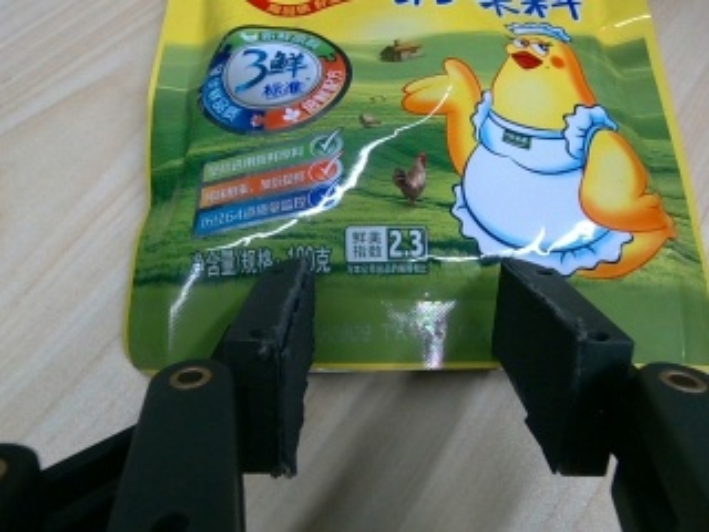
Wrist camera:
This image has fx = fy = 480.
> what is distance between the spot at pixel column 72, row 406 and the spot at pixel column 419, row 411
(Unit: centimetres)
roughly 8.3 centimetres
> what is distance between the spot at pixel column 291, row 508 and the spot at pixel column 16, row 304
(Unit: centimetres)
roughly 8.7 centimetres
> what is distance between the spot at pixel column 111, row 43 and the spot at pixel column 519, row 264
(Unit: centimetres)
roughly 15.1 centimetres
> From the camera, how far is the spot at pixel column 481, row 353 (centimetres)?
The depth is 9.5 centimetres.
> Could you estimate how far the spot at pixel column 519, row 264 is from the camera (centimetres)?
Approximately 8.9 centimetres.
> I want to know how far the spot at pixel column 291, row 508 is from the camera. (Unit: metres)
0.108 metres or so.
